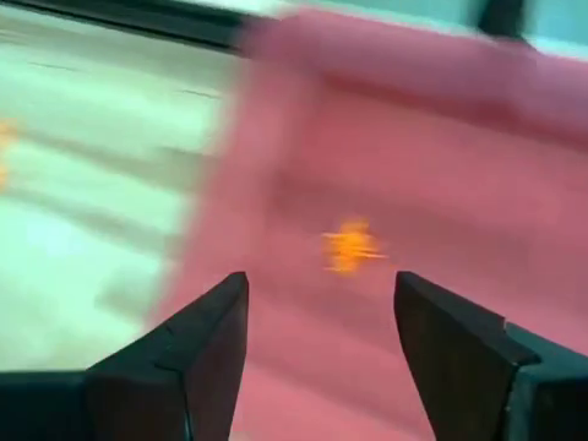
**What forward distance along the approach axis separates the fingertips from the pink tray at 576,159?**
roughly 10.1 cm

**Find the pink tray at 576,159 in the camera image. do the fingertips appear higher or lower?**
lower

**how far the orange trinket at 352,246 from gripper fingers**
roughly 11.5 cm

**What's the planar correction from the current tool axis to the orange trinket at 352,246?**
right by 2.4 cm, down by 3.6 cm

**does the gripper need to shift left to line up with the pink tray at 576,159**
no

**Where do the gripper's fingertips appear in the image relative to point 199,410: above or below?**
above

